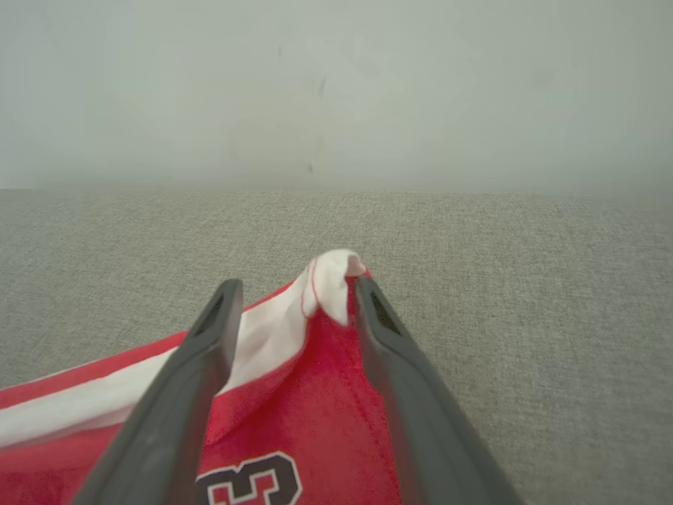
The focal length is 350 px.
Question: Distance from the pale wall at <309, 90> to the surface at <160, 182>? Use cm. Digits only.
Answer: 24.5

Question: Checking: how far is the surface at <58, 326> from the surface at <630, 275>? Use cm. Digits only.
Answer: 25.8

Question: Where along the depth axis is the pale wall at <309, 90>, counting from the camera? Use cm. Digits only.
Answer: 32.8

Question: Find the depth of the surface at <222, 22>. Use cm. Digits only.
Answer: 30.1

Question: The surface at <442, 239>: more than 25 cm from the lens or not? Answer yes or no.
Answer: No

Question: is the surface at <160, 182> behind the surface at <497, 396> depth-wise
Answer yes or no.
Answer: Yes

